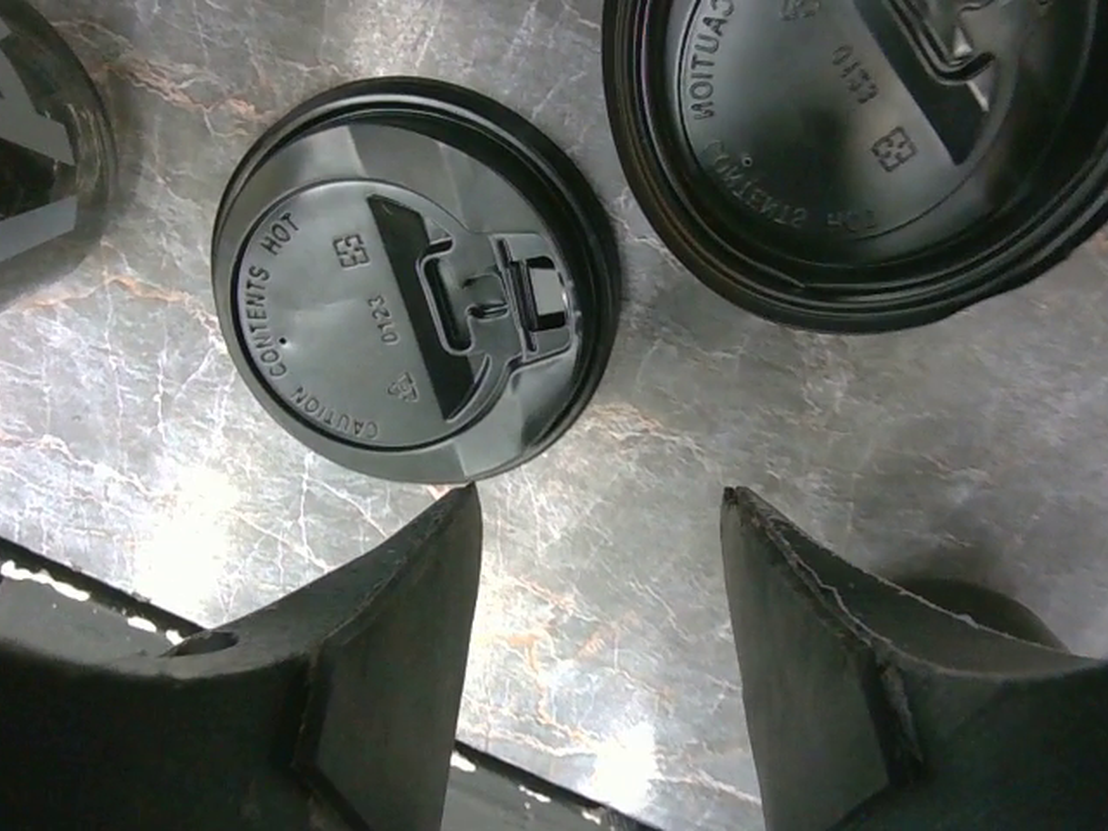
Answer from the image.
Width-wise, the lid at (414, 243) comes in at 9 cm.
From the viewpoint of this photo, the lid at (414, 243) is 15 cm away.
